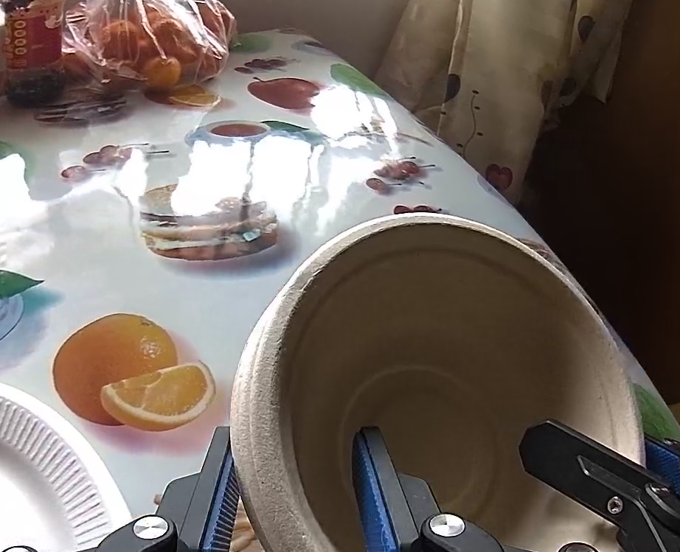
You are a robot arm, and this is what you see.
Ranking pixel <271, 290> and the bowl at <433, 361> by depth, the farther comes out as pixel <271, 290>.
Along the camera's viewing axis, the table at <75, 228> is 0.25 metres out.
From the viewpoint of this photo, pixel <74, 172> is 0.29 metres away.
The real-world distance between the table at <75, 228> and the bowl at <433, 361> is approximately 0.23 metres.
